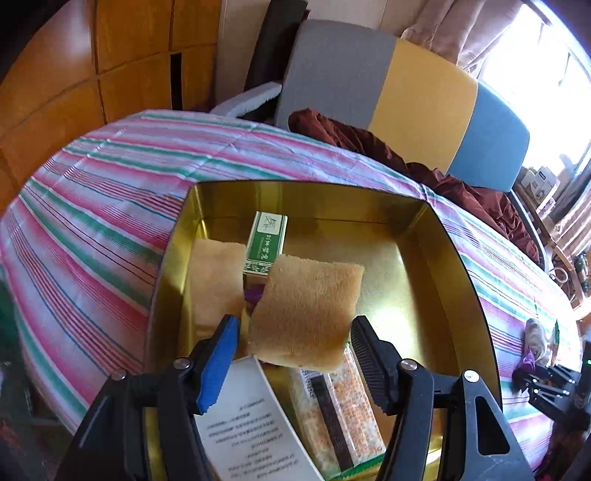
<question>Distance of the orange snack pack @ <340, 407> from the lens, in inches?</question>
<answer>5.1 inches</answer>
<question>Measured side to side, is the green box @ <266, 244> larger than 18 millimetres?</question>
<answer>Yes</answer>
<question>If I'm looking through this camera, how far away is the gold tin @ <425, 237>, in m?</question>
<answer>0.251 metres</answer>
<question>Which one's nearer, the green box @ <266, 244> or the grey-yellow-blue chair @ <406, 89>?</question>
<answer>The green box</answer>
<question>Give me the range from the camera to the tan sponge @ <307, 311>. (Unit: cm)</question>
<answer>11.5 centimetres</answer>
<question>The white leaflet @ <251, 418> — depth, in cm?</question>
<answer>9.5 centimetres</answer>
